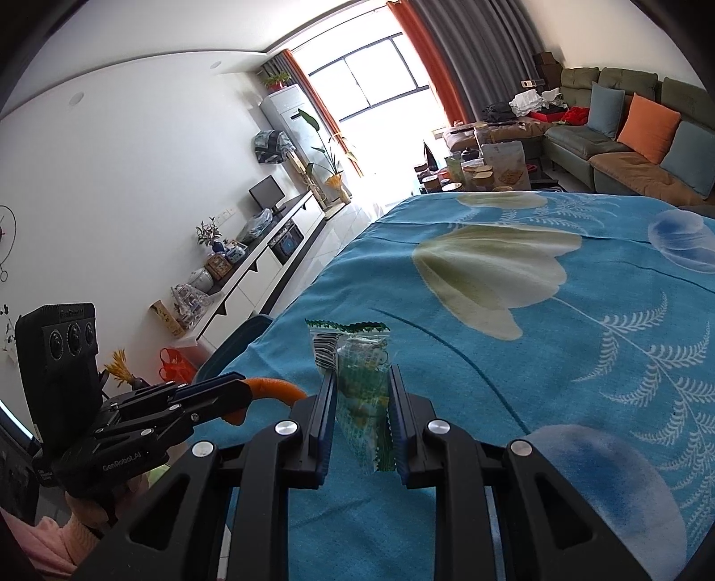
**How far does the camera sit from the crinkly wrapper seen at [358, 371] in cm?**
12

**What's the range from the camera to the spot at pixel [324, 104] in cm?**
274

**Of the spot at pixel [152, 461] and the spot at pixel [322, 141], which has the smaller depth?**
spot at pixel [152, 461]

